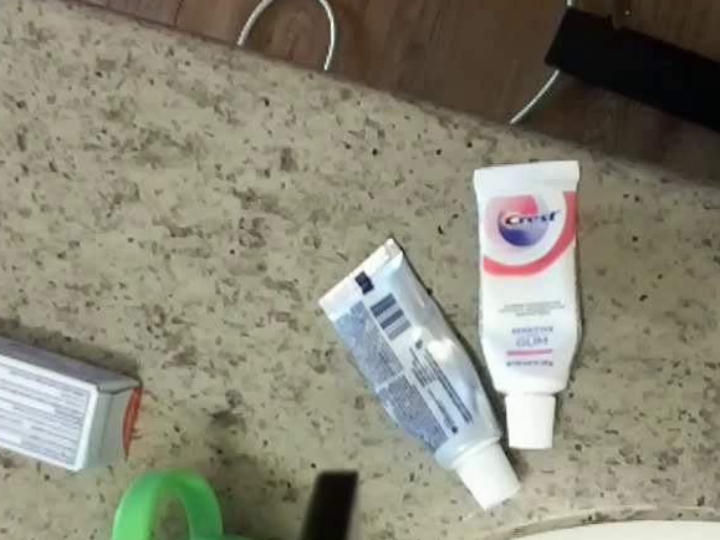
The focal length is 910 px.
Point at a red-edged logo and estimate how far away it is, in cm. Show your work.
Position in the image: (526, 227)
Opposite edges: (485, 233), (573, 233)
Apparent size = 573 − 485 = 88 px
True size ≈ 3.1 cm
Distance = focal length × true size ÷ apparent size = 910 × 3.1 ÷ 88 = 32.1 cm
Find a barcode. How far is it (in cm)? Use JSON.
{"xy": [389, 316], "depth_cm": 33.3}
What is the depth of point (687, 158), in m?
1.11
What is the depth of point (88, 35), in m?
0.36
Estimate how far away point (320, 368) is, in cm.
34.6
